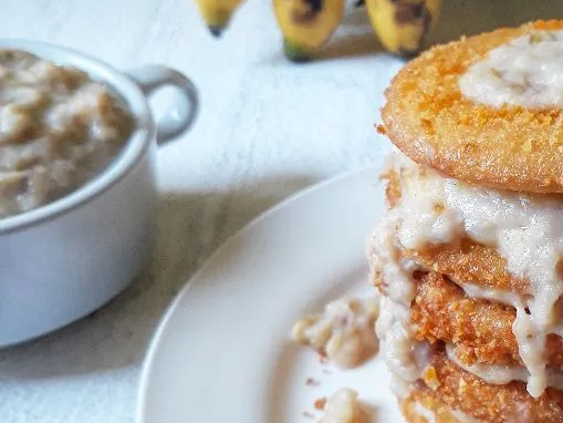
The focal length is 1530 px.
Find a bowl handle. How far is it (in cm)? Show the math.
Position in the image: (180, 101)
Opposite edges: (150, 63), (185, 133)
Apparent span = sqrt((185 - 150)**2 + (133 - 63)**2) = 78 px
True span ~ 2.5 cm
Distance from the camera = focal length * true span / apparent span = 1530 * 2.5 / 78 = 49.0 cm
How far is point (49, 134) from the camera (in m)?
0.44
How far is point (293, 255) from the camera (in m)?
0.46
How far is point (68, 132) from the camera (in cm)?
44.3
